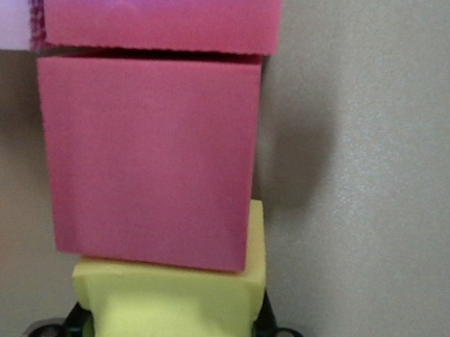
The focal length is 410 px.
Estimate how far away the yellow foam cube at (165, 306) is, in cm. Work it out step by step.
True span ≈ 5.6 cm
Edges: (90, 310), (262, 302)
Span in the image = √((262 − 90)² + (310 − 302)²) = 172 px
Distance = focal length × true span ÷ span in the image = 410 × 5.6 ÷ 172 = 13.3 cm
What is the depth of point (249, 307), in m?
0.12
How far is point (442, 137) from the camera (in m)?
0.15
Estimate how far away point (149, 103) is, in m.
0.10
